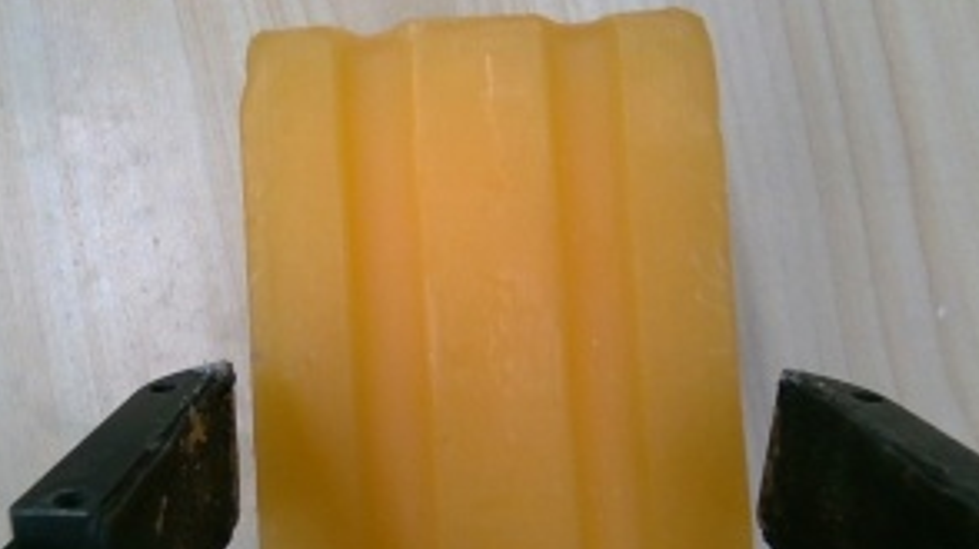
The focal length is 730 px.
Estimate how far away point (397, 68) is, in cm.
10.7
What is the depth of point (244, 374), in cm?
18.8
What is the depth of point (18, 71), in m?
0.191
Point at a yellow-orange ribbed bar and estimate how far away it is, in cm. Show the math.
Location: (497, 367)
Endpoints: (254, 400), (736, 369)
Span in pixels = sqrt((736 - 254)^2 + (400 - 369)^2) = 483 px
Actual span ≈ 7.1 cm
Distance from the camera = focal length * actual span / span in pixels = 730 * 7.1 / 483 = 10.7 cm
